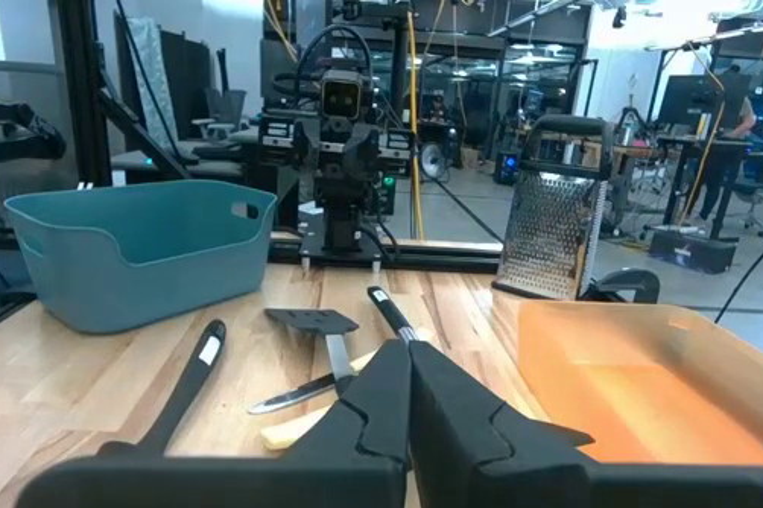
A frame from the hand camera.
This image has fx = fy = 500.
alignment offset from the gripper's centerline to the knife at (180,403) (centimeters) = 15.7 left / 17.1 down
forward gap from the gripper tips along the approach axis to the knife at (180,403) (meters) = 0.229
